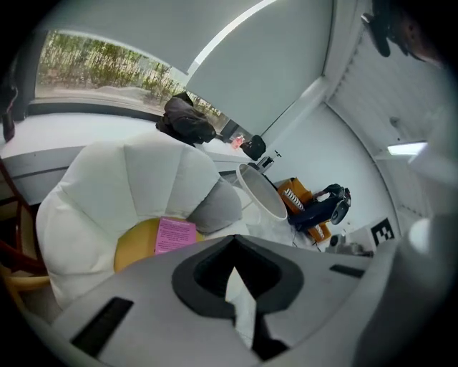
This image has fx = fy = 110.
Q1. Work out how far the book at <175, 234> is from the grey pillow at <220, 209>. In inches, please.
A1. About 9.7 in apart.

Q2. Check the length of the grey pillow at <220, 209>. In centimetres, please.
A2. About 29.6 cm.

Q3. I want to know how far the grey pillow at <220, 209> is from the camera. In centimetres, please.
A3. The camera is 55.7 cm from the grey pillow at <220, 209>.

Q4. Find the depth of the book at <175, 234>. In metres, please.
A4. Somewhere near 0.391 m.

